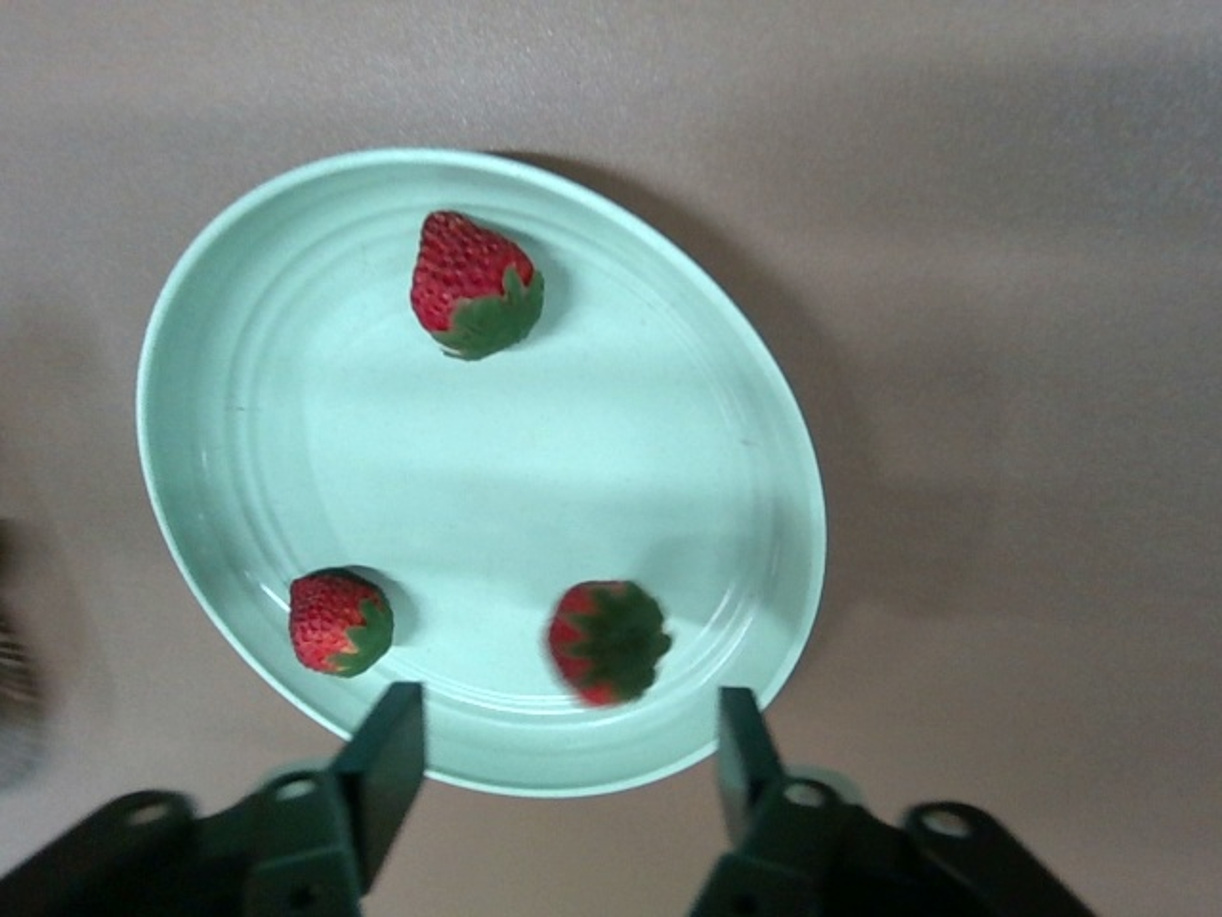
[request] Give your best guess for how wide the plate at <476, 478> is.
[reply] 19.4 centimeters
